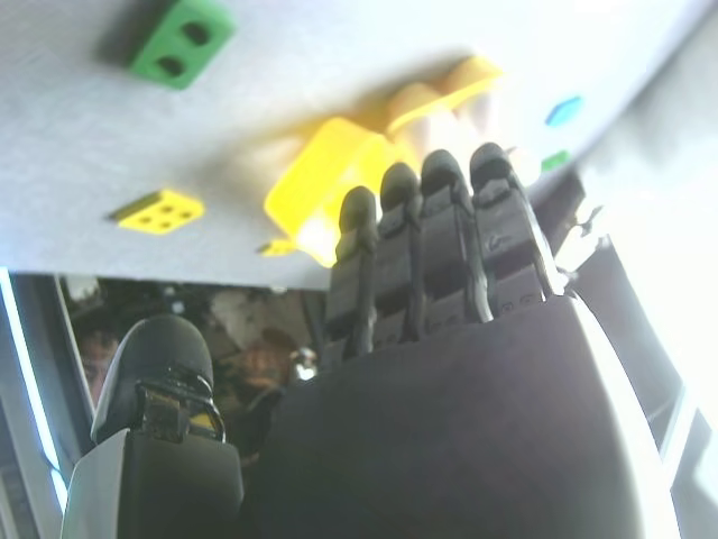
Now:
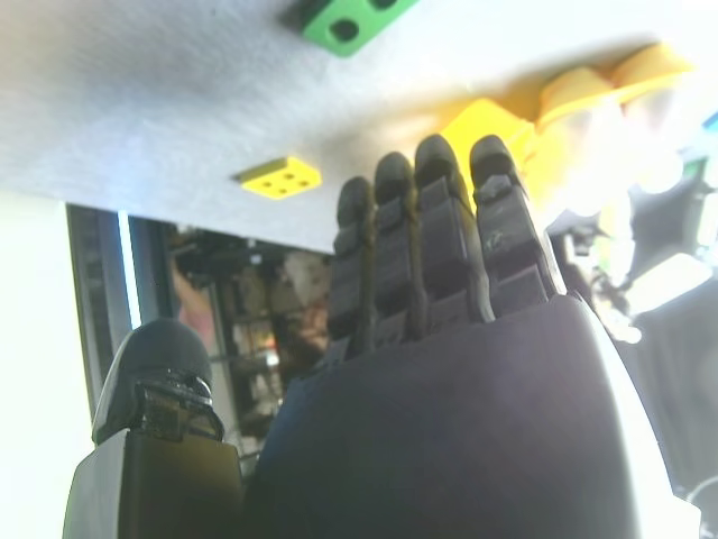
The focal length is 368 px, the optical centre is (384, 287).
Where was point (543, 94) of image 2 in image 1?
[388, 108]
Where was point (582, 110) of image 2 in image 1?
[422, 117]
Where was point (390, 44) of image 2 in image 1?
[227, 75]
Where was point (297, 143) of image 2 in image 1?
[167, 176]
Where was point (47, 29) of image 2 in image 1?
out of view
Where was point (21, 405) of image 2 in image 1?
out of view
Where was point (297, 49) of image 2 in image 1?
[132, 85]
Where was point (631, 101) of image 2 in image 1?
[460, 106]
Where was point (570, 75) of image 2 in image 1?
[407, 90]
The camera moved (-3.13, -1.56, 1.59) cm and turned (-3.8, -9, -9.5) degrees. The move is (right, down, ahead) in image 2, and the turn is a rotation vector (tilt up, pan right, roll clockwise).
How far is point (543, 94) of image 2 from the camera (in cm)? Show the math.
Same point in image 1: (388, 108)
Lens distortion: small
With the camera's turn undone = (388, 108) rotated by (3.8, 9, 9.5) degrees = (481, 81)
Shift in x = 481 - 543 = -62 px
Pixels from centre = 481 - 384 = 97 px
Depth = (focal length * move right - pixels from centre * move ahead) / shift = (368 * (-3.13) - 97 * 1.59) / (-62) = (-1151.84 - 154.23) / (-62) = -1306.07 / (-62) = 21.1 cm
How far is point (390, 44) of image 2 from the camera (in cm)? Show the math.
Same point in image 1: (227, 75)
Lens distortion: small
With the camera's turn undone = (227, 75) rotated by (3.8, 9, 9.5) degrees = (324, 33)
Shift in x = 324 - 390 = -66 px
Pixels from centre = 324 - 384 = -60 px
Depth = (focal length * move right - pixels from centre * move ahead) / shift = (368 * (-3.13) - (-60) * 1.59) / (-66) = (-1151.84 - (-95.4)) / (-66) = -1056.44 / (-66) = 16.0 cm
